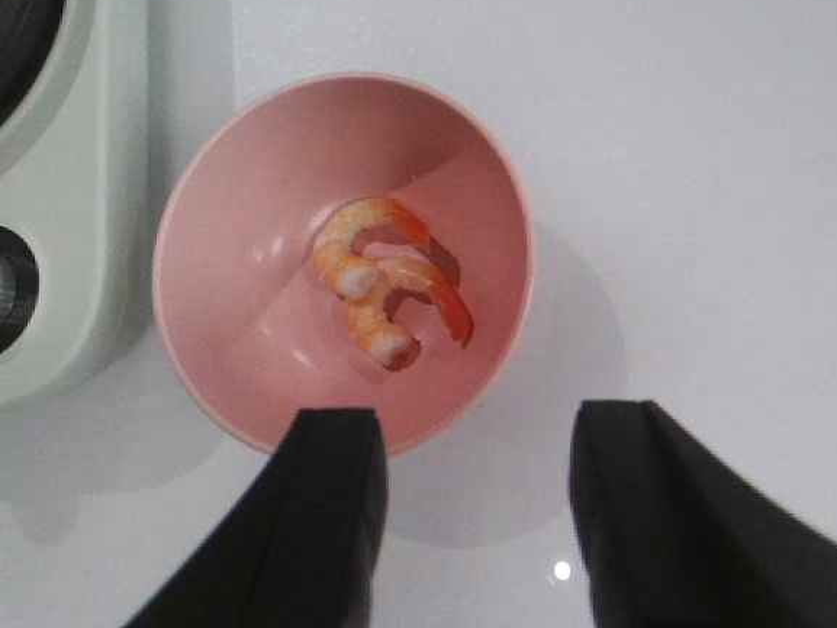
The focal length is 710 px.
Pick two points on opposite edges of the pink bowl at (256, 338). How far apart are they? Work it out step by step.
True span ≈ 13.1 cm
Opposite edges: (154, 260), (531, 265)
Span in pixels = √((531 − 154)² + (265 − 260)²) = 377 px
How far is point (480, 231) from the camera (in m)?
0.259
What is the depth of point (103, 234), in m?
0.260
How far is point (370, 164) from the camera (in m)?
0.272
